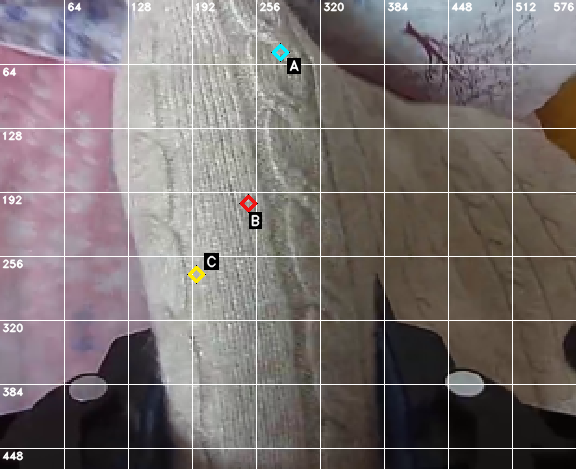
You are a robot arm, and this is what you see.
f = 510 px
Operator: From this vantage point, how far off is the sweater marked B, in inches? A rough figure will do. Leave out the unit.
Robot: 4
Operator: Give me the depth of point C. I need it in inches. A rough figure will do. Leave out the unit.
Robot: 4
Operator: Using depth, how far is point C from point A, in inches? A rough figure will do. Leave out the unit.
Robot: 2
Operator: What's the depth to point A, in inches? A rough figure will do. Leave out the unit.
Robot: 4
